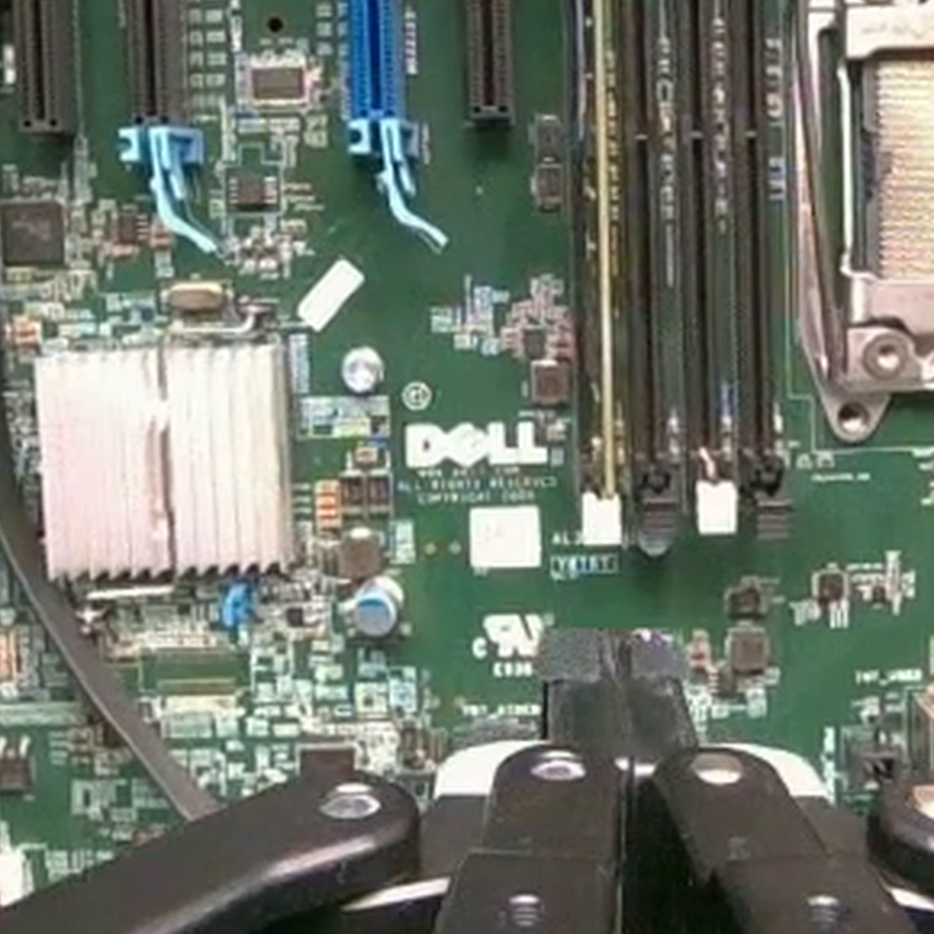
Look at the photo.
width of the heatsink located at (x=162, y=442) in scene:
4.6 cm
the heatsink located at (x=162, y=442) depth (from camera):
23.5 cm
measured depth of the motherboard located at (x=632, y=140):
23.7 cm
